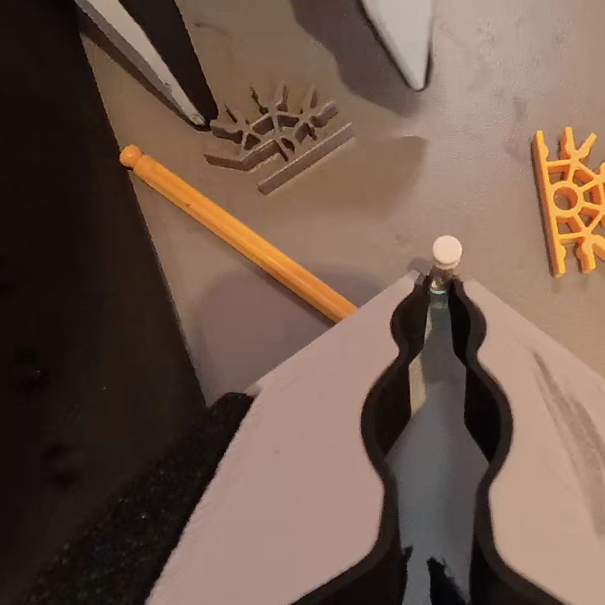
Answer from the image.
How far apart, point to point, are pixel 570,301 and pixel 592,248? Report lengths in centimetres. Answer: 1.5
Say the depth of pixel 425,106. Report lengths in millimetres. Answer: 161
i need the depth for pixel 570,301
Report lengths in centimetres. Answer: 14.4
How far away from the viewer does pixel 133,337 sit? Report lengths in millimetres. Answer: 150
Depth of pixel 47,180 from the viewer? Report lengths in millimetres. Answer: 156
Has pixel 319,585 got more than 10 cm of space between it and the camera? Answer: no
